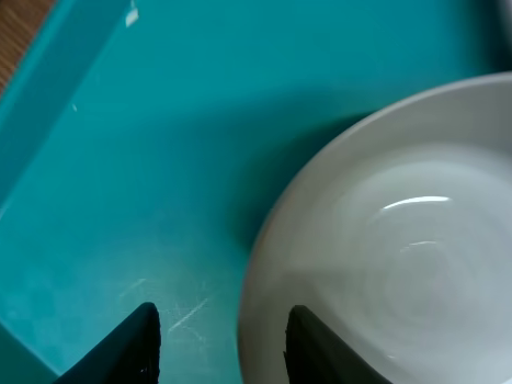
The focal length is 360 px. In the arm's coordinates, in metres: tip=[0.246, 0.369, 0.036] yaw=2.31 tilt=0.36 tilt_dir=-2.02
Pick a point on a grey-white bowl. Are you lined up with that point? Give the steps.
Grey-white bowl: pixel (422, 250)
Where the gripper would land: (238, 272)
Error right in the image: about 0.065 m
Error up in the image: about 0.013 m
Image right, in the arm's axes = (cos(yaw), sin(yaw)) = (cos(2.31), sin(2.31)) = (-0.674, 0.739)
Image up, in the arm's axes = (-sin(yaw), cos(yaw)) = (-0.739, -0.674)
Move = error right * image right + error up * image up = 0.065 * (-0.674, 0.739) + 0.013 * (-0.739, -0.674) = (-0.053, 0.039) m
Goal = tip + move = (0.246, 0.369) + (-0.053, 0.039) = (0.193, 0.408) m
Length of the move = sqrt((-0.053)^2 + 0.039^2) = 0.066 m
Lined up (within 0.02 m)? 0.066 >= 0.02, so no
